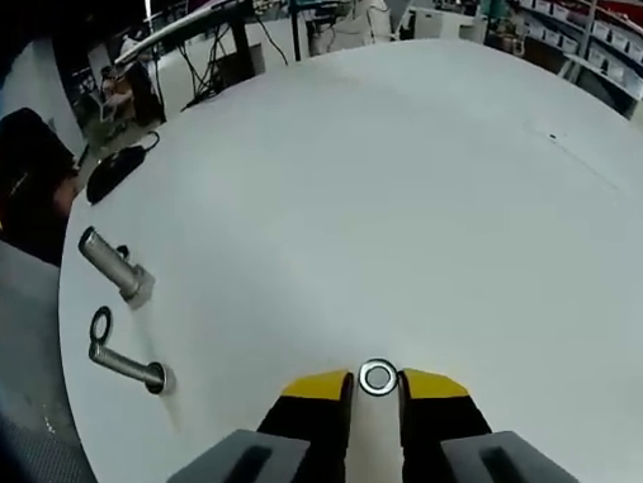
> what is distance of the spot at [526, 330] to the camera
around 112 mm
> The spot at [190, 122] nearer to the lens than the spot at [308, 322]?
no
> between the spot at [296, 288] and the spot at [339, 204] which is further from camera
the spot at [339, 204]
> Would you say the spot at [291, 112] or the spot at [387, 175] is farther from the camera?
the spot at [291, 112]
